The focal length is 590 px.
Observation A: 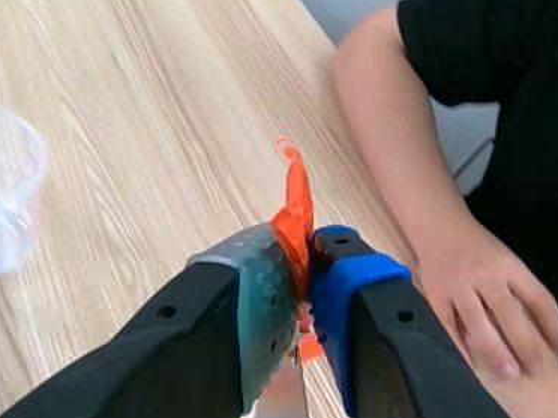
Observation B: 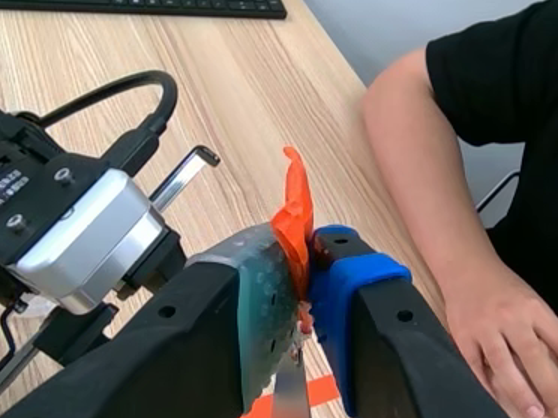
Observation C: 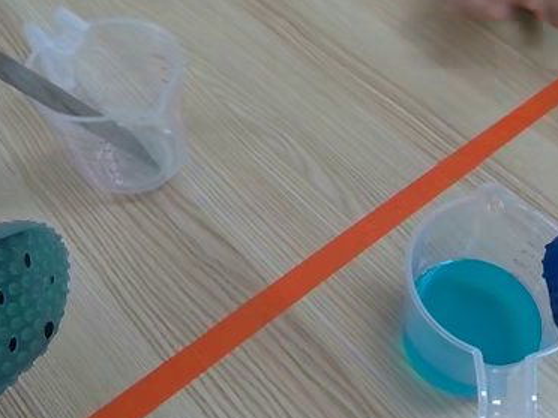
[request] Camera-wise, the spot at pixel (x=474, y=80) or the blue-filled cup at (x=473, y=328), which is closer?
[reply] the blue-filled cup at (x=473, y=328)
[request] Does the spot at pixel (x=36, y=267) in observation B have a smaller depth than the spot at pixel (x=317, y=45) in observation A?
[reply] yep
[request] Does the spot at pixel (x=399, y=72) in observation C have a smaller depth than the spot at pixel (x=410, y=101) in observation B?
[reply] yep
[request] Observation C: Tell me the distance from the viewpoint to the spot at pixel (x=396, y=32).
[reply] 52.2 cm
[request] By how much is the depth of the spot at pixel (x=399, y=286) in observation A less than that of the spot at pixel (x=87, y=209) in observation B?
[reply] 10.9 cm
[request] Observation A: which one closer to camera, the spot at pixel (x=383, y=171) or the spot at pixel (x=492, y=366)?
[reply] the spot at pixel (x=492, y=366)
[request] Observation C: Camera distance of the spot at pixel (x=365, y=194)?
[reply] 41.6 cm
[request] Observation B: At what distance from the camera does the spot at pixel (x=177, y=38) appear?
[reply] 70.8 cm
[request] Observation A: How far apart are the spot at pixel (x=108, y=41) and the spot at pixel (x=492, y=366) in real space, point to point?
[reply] 47.7 cm
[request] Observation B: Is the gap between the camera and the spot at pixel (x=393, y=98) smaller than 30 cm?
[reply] nope
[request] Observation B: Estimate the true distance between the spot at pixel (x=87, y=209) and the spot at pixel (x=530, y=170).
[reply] 50.3 cm
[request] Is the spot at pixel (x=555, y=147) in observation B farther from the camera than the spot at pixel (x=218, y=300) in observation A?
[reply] yep
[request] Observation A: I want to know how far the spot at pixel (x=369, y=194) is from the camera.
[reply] 55.8 cm
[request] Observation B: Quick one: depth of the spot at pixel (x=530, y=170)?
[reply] 58.8 cm
